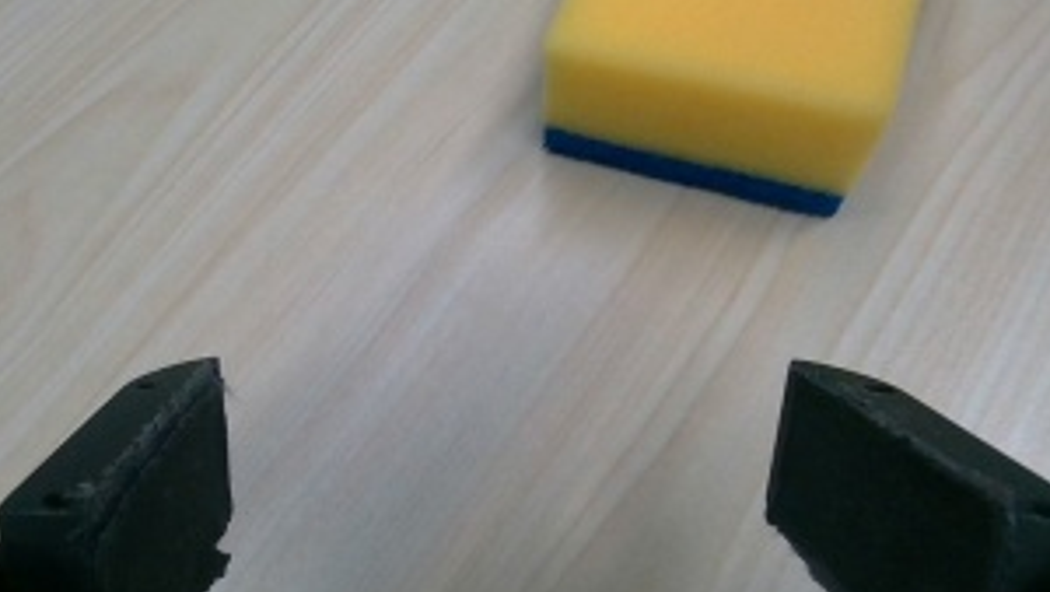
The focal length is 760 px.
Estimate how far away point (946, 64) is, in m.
0.18
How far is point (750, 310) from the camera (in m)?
0.16
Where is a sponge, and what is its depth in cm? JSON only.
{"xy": [729, 40], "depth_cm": 15.1}
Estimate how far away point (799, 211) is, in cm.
17.0
